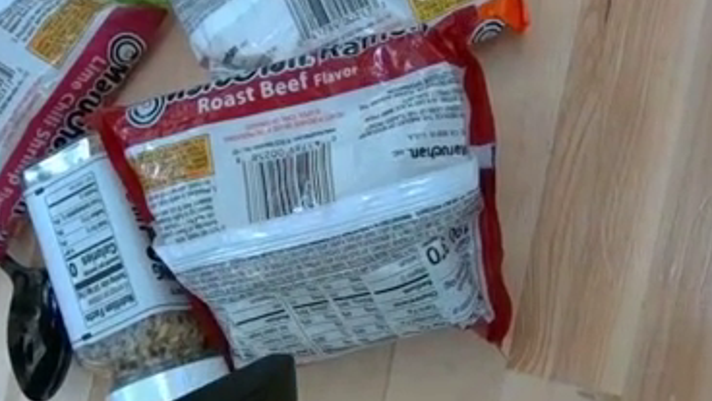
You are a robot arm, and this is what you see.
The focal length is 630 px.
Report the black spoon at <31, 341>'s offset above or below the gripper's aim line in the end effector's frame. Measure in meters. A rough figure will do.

The TCP, moving up or down in the gripper's frame to center on the black spoon at <31, 341>, needs to go 0.06 meters down.

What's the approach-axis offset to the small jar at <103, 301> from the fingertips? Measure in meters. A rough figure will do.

The small jar at <103, 301> is 0.11 meters ahead.

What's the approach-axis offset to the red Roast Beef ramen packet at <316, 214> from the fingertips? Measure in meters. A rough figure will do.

The red Roast Beef ramen packet at <316, 214> is 0.09 meters ahead.

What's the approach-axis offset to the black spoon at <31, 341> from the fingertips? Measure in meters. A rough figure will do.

The black spoon at <31, 341> is 0.13 meters ahead.

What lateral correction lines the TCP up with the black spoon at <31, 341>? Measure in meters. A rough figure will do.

About 0.18 meters left.

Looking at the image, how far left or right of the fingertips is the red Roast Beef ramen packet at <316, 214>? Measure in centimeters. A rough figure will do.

About 5 centimeters left, I think.

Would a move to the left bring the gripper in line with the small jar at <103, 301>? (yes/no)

Yes

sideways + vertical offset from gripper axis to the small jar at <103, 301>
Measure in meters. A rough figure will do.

In the tool frame, pointing the fingers straight at the small jar at <103, 301> calls for a shift of 0.14 meters left and 0.03 meters down.

